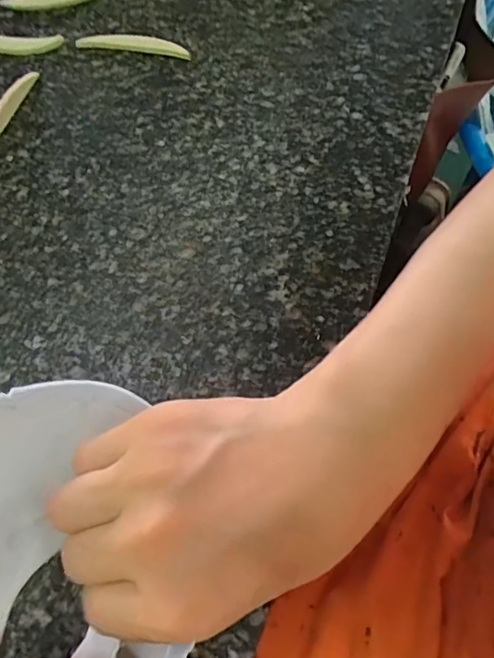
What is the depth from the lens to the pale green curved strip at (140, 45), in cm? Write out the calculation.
Opposite edges: (75, 40), (189, 53)
Real size parallel to the image plane: about 8.0 cm
Apparent size = sqrt((189 - 75)^2 + (53 - 40)^2) = 115 px
Focal length: about 510 px
Distance = focal length * real size / apparent size = 510 * 8.0 / 115 = 35.5 cm
